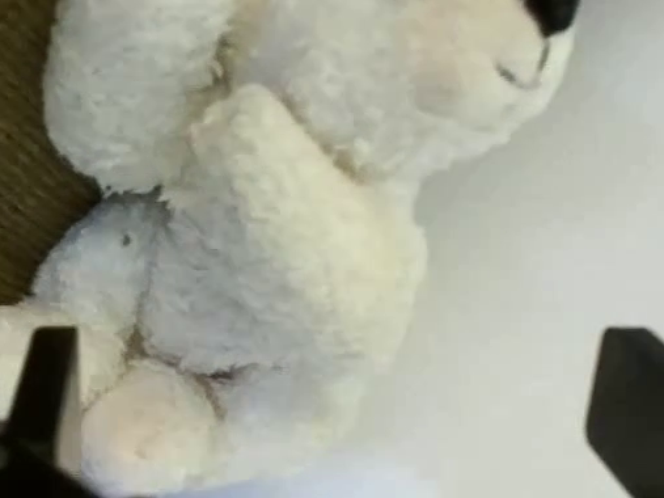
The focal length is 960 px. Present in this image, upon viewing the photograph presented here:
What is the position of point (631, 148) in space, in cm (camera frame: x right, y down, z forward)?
(9.8, -3.3, 34.7)

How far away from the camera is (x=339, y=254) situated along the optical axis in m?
0.206

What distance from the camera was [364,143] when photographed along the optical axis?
20.2 cm

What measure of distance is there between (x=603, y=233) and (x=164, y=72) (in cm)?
19.4

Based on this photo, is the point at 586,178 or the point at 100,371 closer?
the point at 100,371

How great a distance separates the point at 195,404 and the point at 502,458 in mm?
148

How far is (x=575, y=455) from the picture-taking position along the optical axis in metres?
0.340

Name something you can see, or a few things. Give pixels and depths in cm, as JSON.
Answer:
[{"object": "white toy", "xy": [287, 232], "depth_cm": 20.2}]

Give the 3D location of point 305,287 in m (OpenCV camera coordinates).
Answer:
(-0.006, 0.008, 0.206)

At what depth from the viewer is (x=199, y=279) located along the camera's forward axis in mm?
220

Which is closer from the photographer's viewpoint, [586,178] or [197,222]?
[197,222]

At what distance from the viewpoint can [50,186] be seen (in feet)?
0.791

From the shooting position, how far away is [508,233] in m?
0.353

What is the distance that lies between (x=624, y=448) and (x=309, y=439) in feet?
0.318

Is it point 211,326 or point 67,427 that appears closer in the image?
point 67,427

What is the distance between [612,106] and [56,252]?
0.200 m

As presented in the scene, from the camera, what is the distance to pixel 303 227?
0.202 m

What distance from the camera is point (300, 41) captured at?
196 mm
